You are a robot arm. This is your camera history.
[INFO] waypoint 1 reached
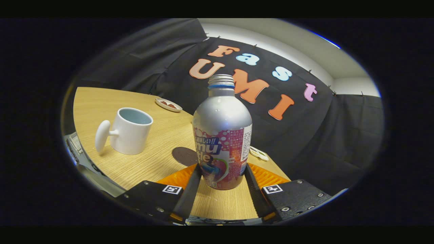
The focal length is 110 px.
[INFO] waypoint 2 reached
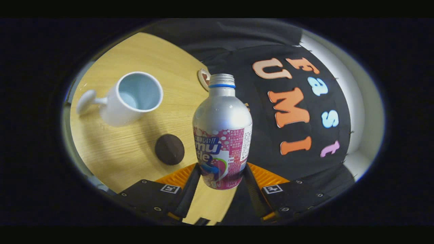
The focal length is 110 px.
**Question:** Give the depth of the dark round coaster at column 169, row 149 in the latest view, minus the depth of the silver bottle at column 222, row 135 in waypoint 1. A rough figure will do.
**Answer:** 16 centimetres.

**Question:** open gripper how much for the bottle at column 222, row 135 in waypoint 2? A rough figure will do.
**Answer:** Approximately 6 centimetres.

